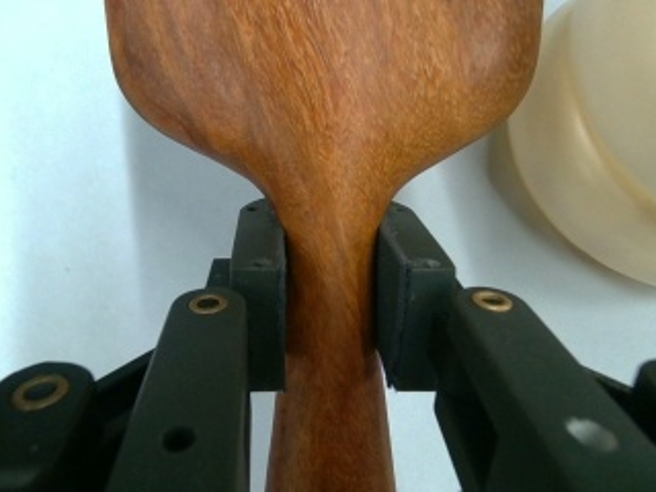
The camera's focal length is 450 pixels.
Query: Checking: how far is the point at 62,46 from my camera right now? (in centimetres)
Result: about 15.1 cm
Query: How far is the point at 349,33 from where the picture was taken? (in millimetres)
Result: about 84 mm
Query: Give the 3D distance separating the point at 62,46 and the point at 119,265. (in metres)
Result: about 0.086 m
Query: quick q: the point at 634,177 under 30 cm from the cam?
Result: yes
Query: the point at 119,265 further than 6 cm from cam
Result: yes
